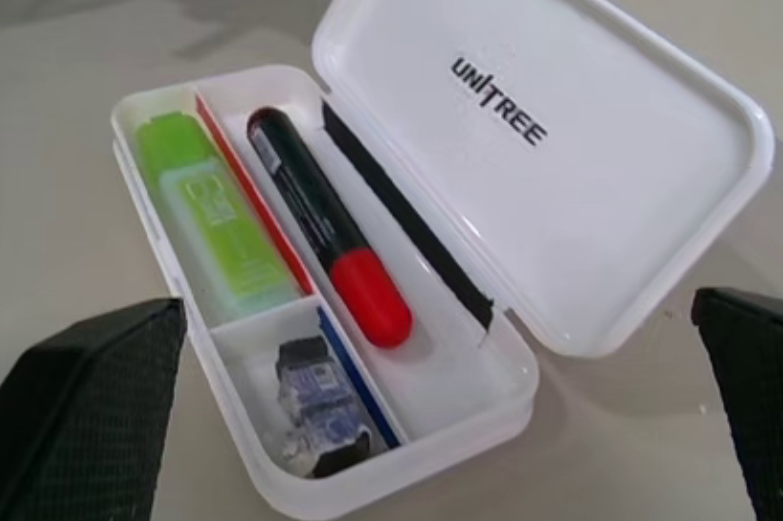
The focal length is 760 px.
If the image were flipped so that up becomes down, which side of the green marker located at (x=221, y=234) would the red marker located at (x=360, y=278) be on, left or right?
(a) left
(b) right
b
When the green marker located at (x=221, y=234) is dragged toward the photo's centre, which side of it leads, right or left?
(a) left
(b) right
b
